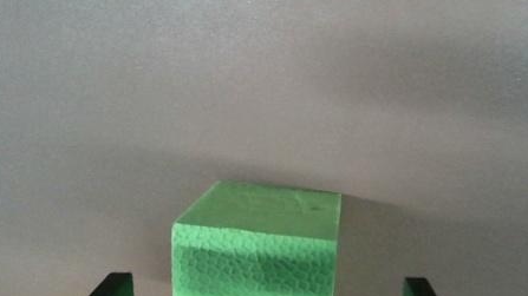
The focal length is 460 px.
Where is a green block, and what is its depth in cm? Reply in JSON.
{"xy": [253, 261], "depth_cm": 16.6}
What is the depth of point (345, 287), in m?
0.228
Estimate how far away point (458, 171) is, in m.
0.208
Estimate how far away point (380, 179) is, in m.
0.214
